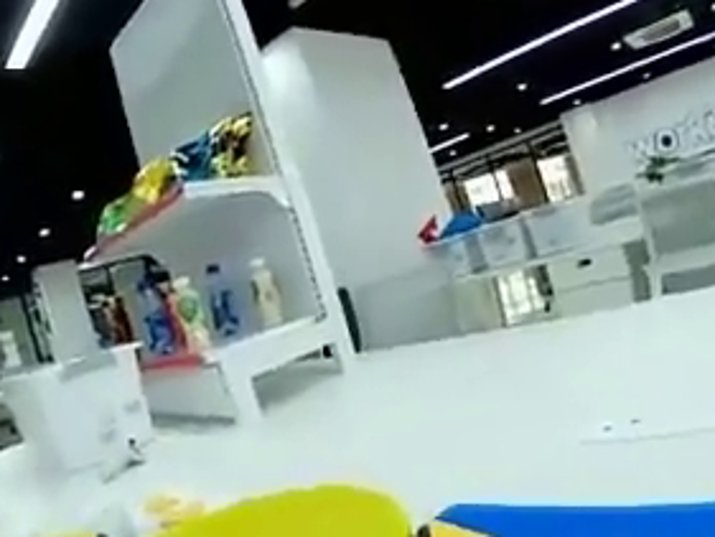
the surface at x=354, y=400 distance to camera: 1.04 m
nearer of the surface at x=41, y=474 and the surface at x=375, y=151: the surface at x=41, y=474
the surface at x=192, y=176 observed depth: 1.22 m
the surface at x=288, y=62 camera depth: 3.03 m
